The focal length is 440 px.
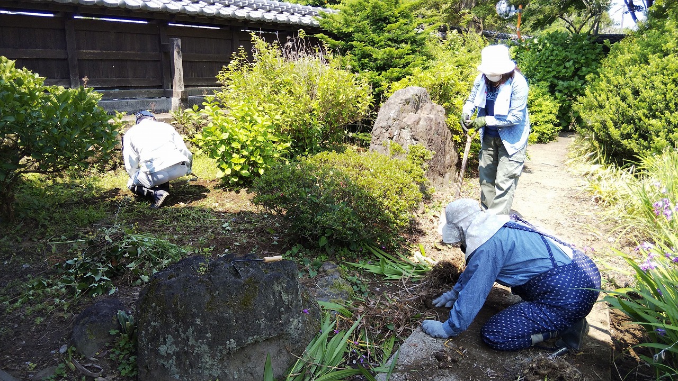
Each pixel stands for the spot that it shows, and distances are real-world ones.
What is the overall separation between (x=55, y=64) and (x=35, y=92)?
459 cm

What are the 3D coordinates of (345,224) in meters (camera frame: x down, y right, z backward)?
(0.32, 0.06, -4.03)

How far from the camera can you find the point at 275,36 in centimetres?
1066

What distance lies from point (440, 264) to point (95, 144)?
11.7ft

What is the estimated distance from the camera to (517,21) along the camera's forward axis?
54.1 ft

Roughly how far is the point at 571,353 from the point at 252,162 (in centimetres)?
433

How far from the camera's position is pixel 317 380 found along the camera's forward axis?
8.35 feet

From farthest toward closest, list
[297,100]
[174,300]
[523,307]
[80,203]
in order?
[297,100], [80,203], [523,307], [174,300]

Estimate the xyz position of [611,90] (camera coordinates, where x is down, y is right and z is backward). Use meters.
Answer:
(-1.73, 4.71, -7.54)

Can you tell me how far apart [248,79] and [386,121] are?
2.52 m

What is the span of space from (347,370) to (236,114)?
13.5ft

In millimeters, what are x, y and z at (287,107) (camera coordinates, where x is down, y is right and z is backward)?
(-1286, -788, -6719)

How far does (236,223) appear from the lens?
4930 mm

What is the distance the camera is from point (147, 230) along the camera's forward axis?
15.0ft

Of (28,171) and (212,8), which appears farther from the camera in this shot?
(212,8)

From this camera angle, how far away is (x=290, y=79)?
7.16 meters

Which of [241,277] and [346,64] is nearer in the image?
[241,277]

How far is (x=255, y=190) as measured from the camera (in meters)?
4.47

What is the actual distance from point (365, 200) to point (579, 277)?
1.94 metres

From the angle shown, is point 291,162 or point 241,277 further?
point 291,162

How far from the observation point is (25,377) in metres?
2.54

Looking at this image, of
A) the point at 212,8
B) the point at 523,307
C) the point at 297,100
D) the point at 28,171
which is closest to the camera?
the point at 523,307

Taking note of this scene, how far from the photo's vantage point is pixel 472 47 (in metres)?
14.6
